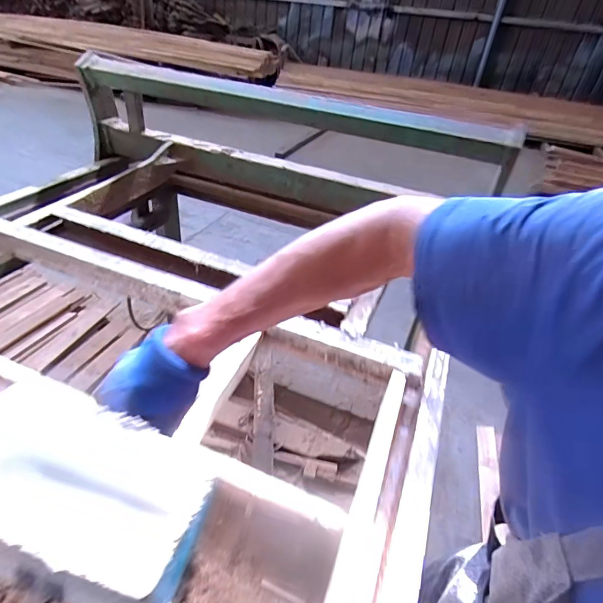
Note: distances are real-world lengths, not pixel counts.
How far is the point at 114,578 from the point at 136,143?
4.337 ft

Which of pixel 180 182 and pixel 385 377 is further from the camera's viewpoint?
pixel 180 182

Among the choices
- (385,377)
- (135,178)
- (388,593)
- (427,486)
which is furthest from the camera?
(135,178)

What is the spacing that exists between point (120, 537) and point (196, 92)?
1.071 metres

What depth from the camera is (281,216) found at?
140.0 cm

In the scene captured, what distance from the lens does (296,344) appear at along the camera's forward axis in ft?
2.137

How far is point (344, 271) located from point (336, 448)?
1.242 metres

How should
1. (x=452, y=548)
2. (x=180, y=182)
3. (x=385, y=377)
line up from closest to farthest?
(x=385, y=377), (x=452, y=548), (x=180, y=182)

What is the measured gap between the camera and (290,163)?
110.6cm

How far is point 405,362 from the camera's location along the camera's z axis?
622 millimetres

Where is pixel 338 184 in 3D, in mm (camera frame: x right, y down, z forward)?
(95, -304, 1054)

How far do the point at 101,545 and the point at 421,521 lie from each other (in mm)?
328

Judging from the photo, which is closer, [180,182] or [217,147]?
[217,147]

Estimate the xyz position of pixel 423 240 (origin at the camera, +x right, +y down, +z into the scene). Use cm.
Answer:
(9.9, -4.9, 33.1)

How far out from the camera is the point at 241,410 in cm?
154.0

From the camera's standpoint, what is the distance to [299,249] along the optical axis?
0.369 meters

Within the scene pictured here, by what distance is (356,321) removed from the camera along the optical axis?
0.676 metres

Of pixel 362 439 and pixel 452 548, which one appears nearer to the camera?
pixel 452 548

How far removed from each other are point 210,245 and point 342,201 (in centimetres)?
193.3

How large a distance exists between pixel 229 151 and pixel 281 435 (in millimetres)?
960

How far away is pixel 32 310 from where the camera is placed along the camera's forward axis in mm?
1879

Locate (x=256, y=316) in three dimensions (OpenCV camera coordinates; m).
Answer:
(-0.041, 0.013, 0.360)

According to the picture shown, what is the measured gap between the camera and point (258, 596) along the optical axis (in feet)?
3.619
